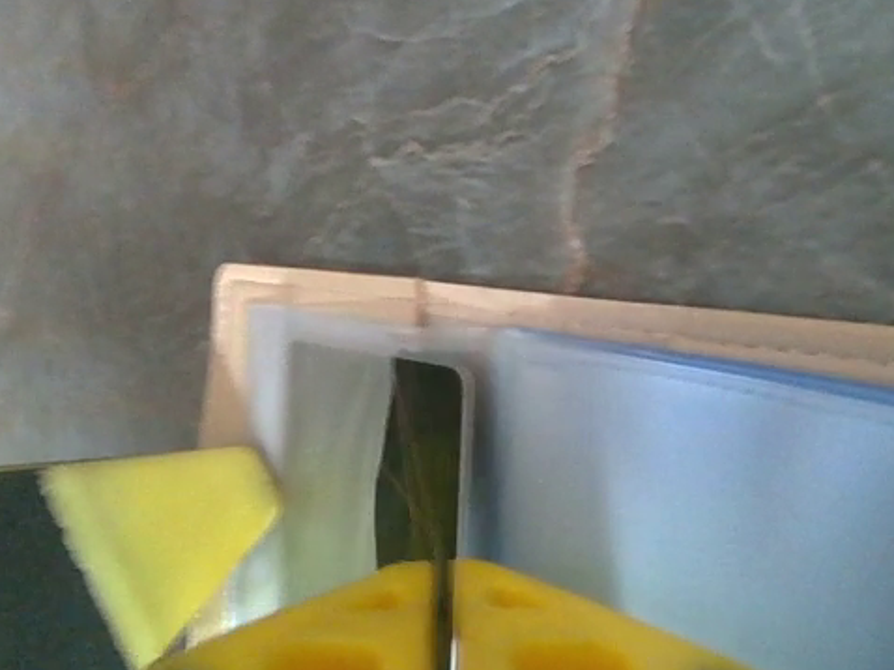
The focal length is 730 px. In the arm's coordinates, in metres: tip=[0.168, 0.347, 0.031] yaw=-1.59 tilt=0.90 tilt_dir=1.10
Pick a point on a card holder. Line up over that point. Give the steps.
Card holder: at (627, 326)
Where the gripper would land: (514, 568)
Error right in the image ≈ 0.014 m
Error up in the image ≈ 0.034 m
Image right, in the arm's axes = (cos(yaw), sin(yaw)) = (cos(-1.59), sin(-1.59)) = (-0.019, -1.000)
Image up, in the arm's axes = (-sin(yaw), cos(yaw)) = (1.000, -0.019)
Move = error right × image right + error up × image up = 0.014 × (-0.019, -1.000) + 0.034 × (1.000, -0.019) = (0.034, -0.015) m
Target = tip + move = (0.168, 0.347) + (0.034, -0.015) = (0.202, 0.332) m
Distance to move = √(0.034² + (-0.015)²) = 0.037 m
Lined up already (within 0.02 m)? 0.037 ≥ 0.02, so no
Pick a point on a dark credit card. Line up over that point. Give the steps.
Dark credit card: at (431, 448)
Where the gripper would land: (514, 568)
Error right in the image ≈ -0.015 m
Error up in the image ≈ 0.014 m
Image right, in the arm's axes = (cos(yaw), sin(yaw)) = (cos(-1.59), sin(-1.59)) = (-0.019, -1.000)
Image up, in the arm's axes = (-sin(yaw), cos(yaw)) = (1.000, -0.019)
Move = error right × image right + error up × image up = -0.015 × (-0.019, -1.000) + 0.014 × (1.000, -0.019) = (0.014, 0.015) m
Target = tip + move = (0.168, 0.347) + (0.014, 0.015) = (0.182, 0.362) m
Distance to move = √(0.014² + 0.015²) = 0.021 m
Lined up already (within 0.02 m)? 0.021 ≥ 0.02, so no
